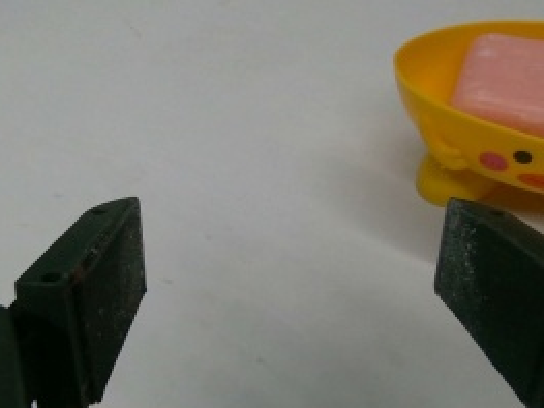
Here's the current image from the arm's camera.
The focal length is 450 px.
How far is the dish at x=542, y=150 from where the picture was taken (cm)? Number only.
15
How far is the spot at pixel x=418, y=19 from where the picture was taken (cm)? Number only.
30
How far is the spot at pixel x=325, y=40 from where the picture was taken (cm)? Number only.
30
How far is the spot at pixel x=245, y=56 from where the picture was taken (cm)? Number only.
30
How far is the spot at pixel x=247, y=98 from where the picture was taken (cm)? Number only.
27
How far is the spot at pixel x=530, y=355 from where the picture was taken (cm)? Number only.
8
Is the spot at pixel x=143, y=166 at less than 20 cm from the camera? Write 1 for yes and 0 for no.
0
